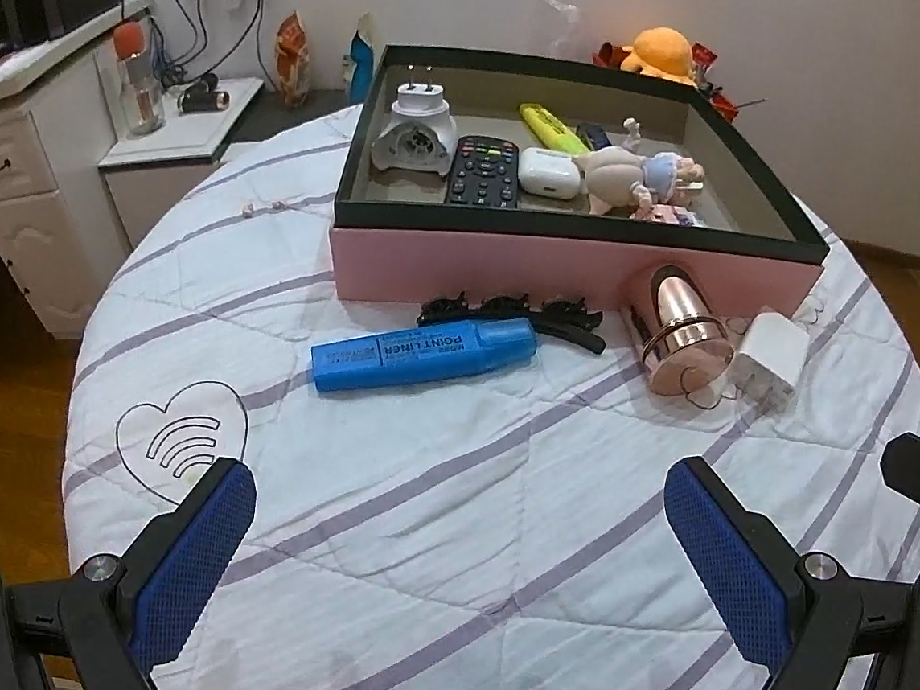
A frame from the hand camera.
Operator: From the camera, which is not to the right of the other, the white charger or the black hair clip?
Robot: The black hair clip
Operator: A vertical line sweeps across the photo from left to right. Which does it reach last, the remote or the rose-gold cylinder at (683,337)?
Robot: The rose-gold cylinder
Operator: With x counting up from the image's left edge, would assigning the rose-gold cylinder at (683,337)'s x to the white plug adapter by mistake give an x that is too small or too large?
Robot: Too large
